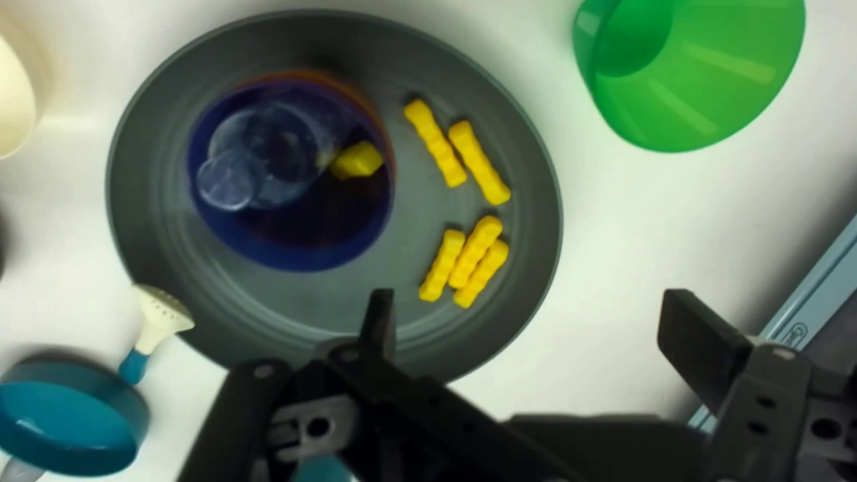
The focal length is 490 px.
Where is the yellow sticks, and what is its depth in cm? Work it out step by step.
Pixel: (477, 252)
Endpoints: (450, 287), (496, 217)
Size in pixels = sqrt((496 - 450)**2 + (287 - 217)**2) = 84 px
Actual size ~ 5.6 cm
Distance from the camera = focal length * actual size / size in pixels = 490 * 5.6 / 84 = 32.7 cm
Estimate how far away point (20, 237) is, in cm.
31.2
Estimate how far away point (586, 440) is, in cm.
9.0
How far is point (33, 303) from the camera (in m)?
0.34
